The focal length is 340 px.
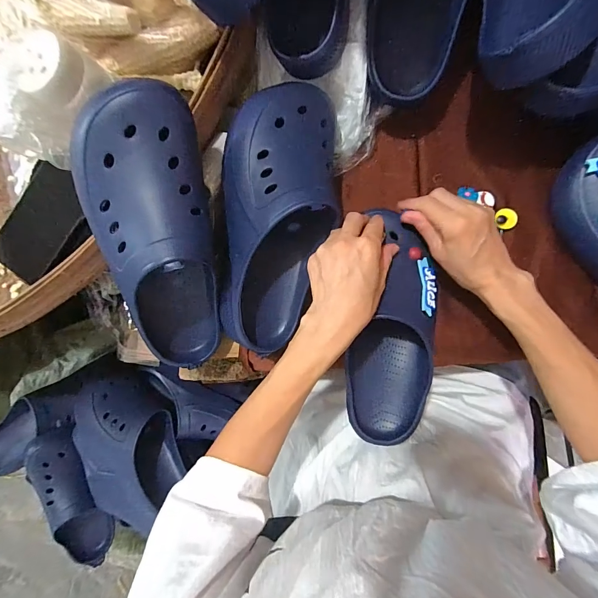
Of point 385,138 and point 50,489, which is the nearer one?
point 385,138

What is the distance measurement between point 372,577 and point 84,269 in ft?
1.310

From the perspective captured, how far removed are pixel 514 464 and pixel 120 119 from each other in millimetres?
617

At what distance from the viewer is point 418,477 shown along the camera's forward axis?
1.287 feet

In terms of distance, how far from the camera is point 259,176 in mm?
352

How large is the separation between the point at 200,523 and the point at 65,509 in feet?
1.606

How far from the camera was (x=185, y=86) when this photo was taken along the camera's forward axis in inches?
16.13

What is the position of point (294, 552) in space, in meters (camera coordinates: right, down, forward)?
(-0.003, 0.204, 0.274)

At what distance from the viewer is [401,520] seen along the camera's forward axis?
12.80 inches

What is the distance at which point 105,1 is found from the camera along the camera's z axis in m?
0.328

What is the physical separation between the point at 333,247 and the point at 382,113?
0.230m

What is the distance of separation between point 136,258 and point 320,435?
335 millimetres

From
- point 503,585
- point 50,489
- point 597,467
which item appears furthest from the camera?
point 50,489

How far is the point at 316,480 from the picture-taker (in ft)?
1.384

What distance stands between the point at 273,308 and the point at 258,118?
0.208 metres

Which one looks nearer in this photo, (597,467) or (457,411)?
(597,467)

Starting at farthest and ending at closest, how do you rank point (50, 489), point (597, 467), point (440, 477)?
point (50, 489) → point (440, 477) → point (597, 467)

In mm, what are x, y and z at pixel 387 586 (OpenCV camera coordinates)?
(63, 207, 245)

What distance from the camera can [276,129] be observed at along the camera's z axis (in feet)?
1.180

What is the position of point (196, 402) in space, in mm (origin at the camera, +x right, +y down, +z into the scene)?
(-199, 201, 662)

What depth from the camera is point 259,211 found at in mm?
339

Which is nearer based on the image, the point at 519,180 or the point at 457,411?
the point at 519,180

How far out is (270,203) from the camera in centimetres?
34.0
